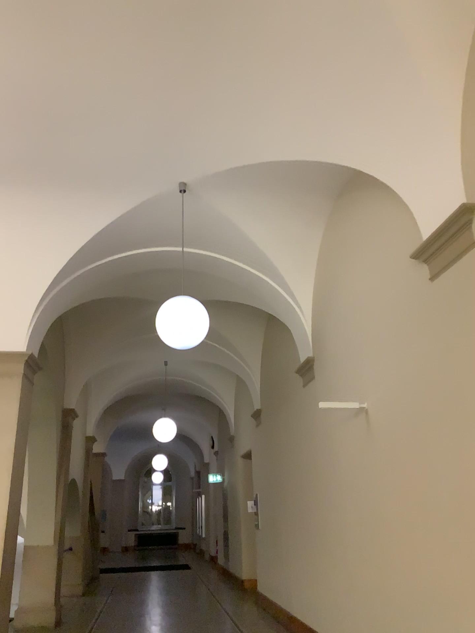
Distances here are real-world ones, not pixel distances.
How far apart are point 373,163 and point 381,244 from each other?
707 millimetres

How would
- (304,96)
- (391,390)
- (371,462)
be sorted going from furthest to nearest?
(371,462) > (391,390) > (304,96)

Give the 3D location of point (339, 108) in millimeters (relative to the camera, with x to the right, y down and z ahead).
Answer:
(764, -1499, 3922)

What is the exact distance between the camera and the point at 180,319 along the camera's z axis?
15.1 feet

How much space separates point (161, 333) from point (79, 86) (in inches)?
83.7

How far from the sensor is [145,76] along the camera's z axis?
4.02 m

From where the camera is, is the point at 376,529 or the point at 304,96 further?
the point at 376,529

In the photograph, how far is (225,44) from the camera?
3.75 m

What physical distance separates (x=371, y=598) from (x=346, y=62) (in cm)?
417

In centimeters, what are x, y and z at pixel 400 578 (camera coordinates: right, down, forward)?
(124, 203, 397)

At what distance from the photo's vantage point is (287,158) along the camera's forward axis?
472cm

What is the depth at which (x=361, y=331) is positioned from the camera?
191 inches

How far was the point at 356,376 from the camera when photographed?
4.93 metres

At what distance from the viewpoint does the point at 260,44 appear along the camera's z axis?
371 cm

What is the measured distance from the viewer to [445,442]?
3.47 m

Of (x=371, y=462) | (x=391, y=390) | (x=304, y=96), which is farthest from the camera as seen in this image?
(x=371, y=462)

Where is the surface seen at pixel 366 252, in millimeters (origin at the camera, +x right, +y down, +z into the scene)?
(1174, -522, 4762)

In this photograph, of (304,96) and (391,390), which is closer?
(304,96)

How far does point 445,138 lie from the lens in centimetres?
345

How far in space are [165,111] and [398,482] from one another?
11.6 feet

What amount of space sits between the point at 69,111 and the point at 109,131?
38cm

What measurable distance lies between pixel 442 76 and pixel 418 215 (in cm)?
93
